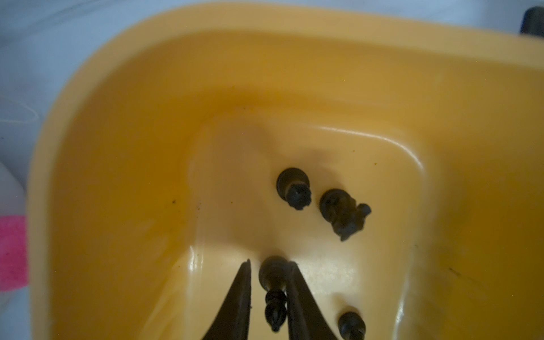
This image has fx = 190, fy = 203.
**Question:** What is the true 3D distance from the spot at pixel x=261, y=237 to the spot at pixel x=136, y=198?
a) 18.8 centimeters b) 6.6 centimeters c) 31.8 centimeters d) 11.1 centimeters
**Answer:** b

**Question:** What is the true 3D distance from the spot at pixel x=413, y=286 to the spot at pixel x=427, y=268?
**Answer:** 1.2 centimeters.

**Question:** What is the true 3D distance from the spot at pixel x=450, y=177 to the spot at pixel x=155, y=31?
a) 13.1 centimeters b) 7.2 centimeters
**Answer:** a

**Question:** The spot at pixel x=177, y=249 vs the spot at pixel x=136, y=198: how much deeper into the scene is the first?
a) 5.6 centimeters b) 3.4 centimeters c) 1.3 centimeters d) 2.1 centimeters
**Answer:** b

